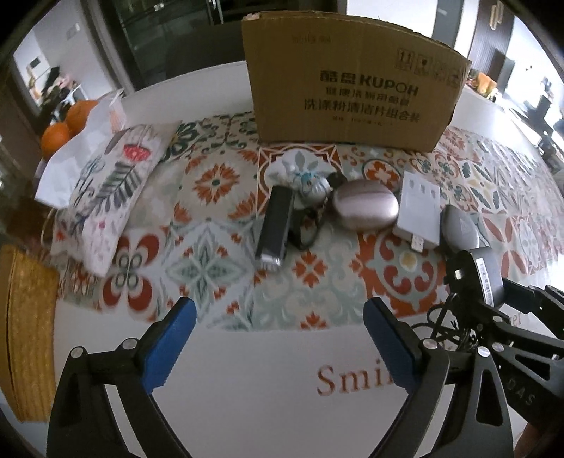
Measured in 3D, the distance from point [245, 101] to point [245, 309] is 12.4 inches.
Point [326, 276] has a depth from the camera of 6.9 inches.
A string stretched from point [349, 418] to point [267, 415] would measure 2.6 inches.
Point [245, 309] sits 6.6 inches from the camera.
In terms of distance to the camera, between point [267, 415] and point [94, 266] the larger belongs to point [94, 266].
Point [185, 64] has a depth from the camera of 17.1 inches.
